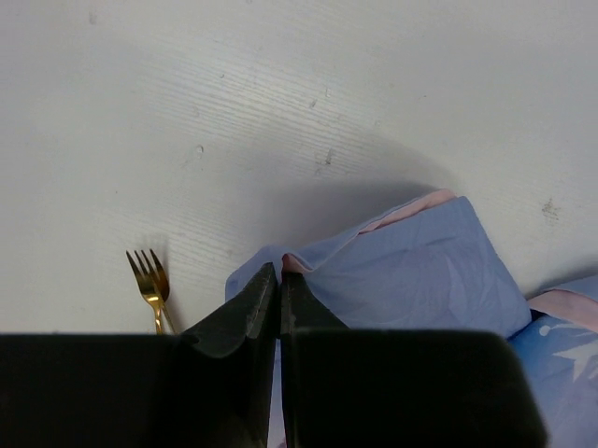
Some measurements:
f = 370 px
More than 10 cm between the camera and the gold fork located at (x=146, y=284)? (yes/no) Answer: yes
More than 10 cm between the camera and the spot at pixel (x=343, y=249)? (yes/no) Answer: yes
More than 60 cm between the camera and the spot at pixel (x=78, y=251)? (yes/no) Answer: no
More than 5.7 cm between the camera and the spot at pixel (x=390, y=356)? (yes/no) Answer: no
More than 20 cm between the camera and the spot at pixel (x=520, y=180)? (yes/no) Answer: yes
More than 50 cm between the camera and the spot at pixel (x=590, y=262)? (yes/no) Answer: no
